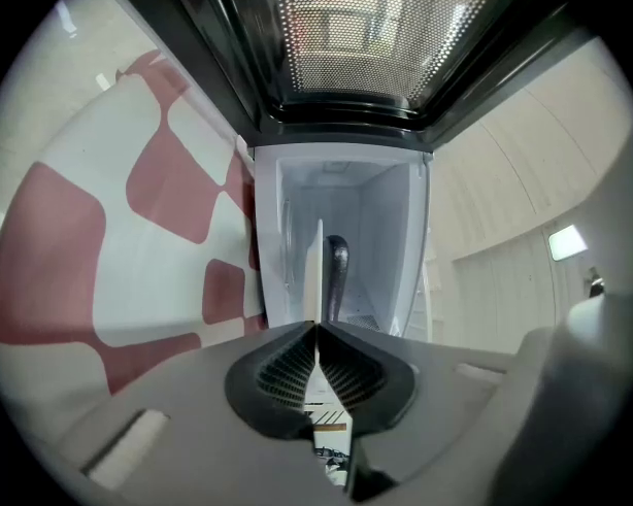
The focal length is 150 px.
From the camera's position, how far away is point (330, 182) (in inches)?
15.42

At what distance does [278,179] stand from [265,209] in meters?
0.043

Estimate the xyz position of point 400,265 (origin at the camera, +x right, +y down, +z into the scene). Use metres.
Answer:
(0.122, 0.019, 0.210)

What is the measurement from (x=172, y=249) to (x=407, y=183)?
0.260 m

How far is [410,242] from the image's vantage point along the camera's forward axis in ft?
0.652

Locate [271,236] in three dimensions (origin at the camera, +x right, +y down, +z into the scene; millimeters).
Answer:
(-60, -22, 202)

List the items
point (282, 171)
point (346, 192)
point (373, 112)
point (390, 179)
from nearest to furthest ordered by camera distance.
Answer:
point (373, 112)
point (282, 171)
point (390, 179)
point (346, 192)

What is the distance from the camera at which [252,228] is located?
22.5 centimetres

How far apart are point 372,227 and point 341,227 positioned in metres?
0.123

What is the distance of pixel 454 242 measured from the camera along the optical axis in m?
1.731

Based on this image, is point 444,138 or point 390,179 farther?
point 390,179

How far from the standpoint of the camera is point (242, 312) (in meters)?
0.198

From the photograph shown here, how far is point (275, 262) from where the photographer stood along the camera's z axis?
0.698 feet

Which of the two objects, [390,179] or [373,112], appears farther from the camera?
[390,179]

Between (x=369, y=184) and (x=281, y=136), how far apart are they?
0.258 metres

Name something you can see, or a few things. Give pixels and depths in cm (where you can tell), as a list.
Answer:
- plate (320, 258)
- eggplant (335, 275): 17.3 cm

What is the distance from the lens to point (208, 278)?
13.0 cm

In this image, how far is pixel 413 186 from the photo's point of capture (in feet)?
0.588
